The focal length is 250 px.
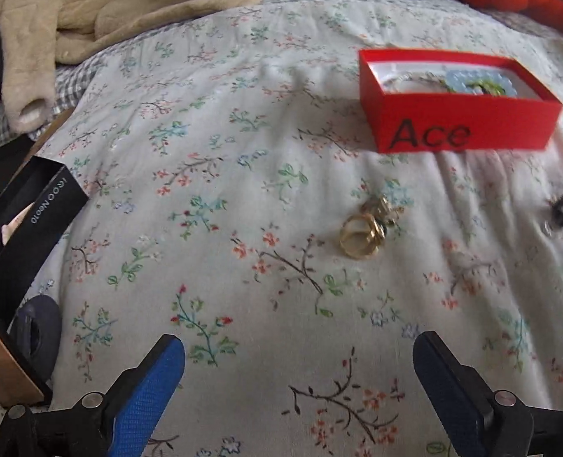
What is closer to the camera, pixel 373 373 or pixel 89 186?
pixel 373 373

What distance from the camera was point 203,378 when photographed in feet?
0.447

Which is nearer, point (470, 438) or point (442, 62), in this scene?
point (470, 438)

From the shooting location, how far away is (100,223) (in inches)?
8.70

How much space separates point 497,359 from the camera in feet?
0.383

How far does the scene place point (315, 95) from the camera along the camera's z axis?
286mm

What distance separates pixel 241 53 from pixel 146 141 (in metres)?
0.263

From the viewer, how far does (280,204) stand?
0.679 ft

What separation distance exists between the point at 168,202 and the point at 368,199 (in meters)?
0.146

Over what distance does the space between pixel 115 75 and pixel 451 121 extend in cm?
59.1

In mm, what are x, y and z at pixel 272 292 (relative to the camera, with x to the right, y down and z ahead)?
(-5, 35, 166)

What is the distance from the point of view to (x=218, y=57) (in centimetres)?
44.4

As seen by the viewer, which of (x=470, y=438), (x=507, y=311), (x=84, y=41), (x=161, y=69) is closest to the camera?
(x=470, y=438)

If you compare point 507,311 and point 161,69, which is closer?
point 507,311

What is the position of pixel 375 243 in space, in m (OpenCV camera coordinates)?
(0.056, 0.009, 0.176)

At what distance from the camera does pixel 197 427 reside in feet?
0.394

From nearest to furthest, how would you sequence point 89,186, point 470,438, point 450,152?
point 470,438 < point 450,152 < point 89,186

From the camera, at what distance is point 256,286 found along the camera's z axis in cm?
16.9

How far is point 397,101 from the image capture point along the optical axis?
0.190 m

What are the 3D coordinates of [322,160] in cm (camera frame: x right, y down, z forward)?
(3.1, -5.2, 22.7)

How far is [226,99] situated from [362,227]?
21.3 centimetres

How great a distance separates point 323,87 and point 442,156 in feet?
0.481

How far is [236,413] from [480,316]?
138 millimetres
